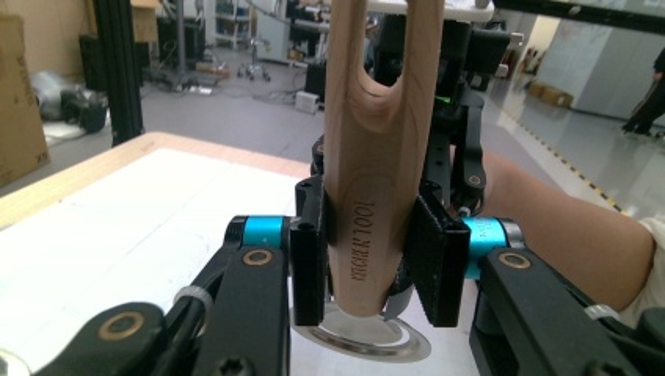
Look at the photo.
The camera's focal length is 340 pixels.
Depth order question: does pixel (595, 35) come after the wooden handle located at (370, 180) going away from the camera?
yes
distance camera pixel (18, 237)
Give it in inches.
13.5 in
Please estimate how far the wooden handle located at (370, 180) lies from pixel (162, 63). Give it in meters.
3.788 m
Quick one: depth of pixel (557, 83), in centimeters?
424.3 cm
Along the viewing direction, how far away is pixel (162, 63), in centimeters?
327.0 cm
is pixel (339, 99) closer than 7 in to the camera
yes
